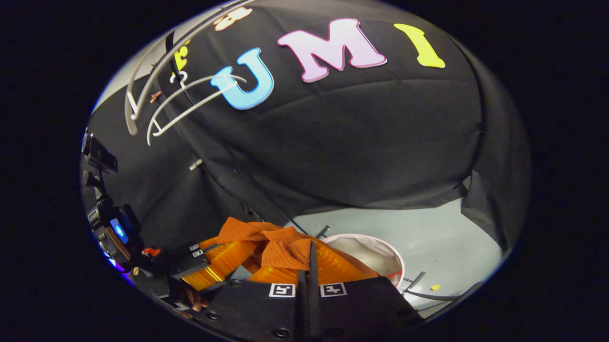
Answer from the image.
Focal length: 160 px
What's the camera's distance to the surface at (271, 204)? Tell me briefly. 114.6 cm, roughly.
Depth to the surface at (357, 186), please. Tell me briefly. About 86.2 cm from the camera.
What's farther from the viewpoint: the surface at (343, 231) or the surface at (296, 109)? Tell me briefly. The surface at (343, 231) is deeper.
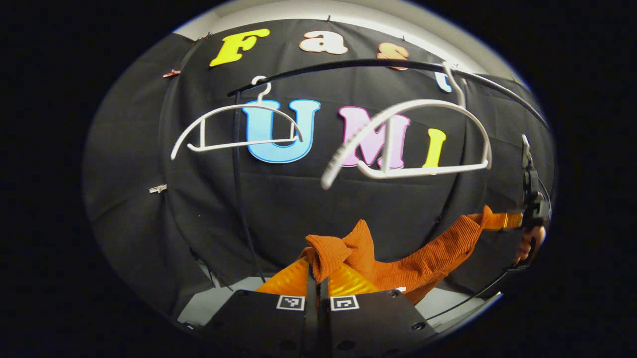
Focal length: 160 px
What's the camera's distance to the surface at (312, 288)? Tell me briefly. 7.7 cm, roughly.
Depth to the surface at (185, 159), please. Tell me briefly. About 56.8 cm from the camera.
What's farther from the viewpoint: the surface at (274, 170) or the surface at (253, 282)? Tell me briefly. The surface at (253, 282) is deeper.
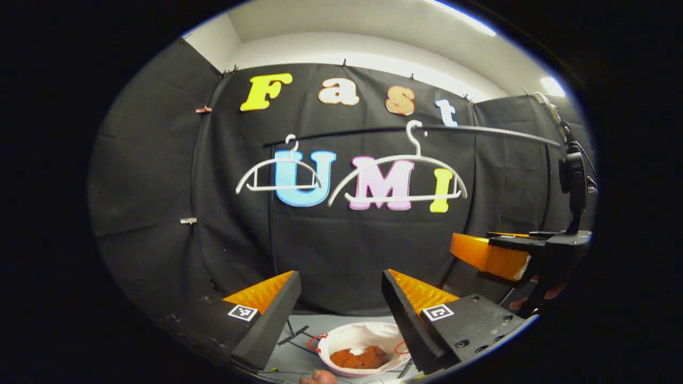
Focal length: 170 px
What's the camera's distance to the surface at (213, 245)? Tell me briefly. 76.8 cm, roughly.
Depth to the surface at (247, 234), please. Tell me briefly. About 83.8 cm from the camera.
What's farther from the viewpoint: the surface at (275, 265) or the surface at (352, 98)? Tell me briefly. The surface at (352, 98) is deeper.
